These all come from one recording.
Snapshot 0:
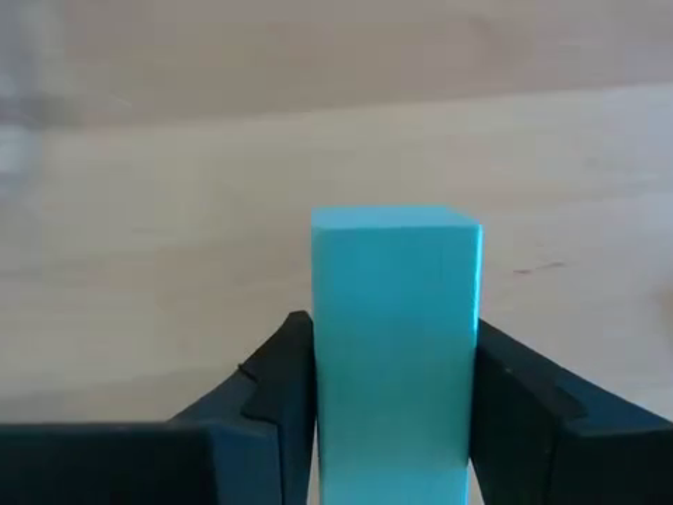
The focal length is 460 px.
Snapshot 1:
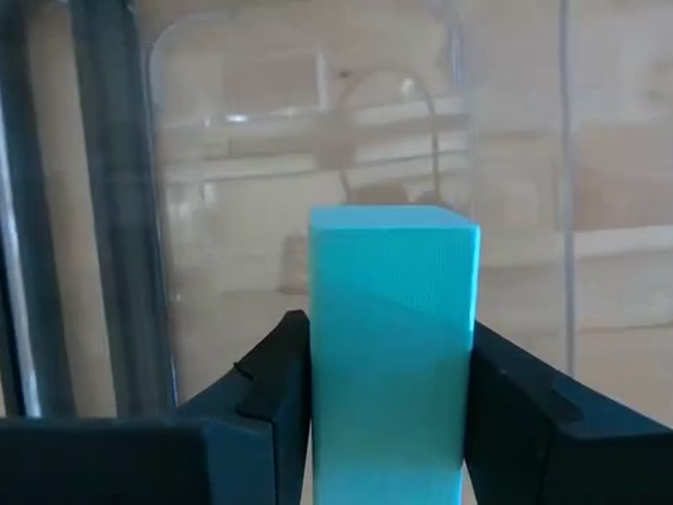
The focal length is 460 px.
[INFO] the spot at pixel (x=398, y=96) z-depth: 21.1 centimetres
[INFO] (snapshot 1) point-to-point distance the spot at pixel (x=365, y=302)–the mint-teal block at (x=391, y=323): 0.6 centimetres
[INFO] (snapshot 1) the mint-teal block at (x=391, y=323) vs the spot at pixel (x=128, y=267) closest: The mint-teal block at (x=391, y=323)
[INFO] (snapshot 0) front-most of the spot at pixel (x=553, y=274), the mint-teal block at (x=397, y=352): The mint-teal block at (x=397, y=352)
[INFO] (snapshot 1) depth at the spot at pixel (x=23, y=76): 21.5 centimetres
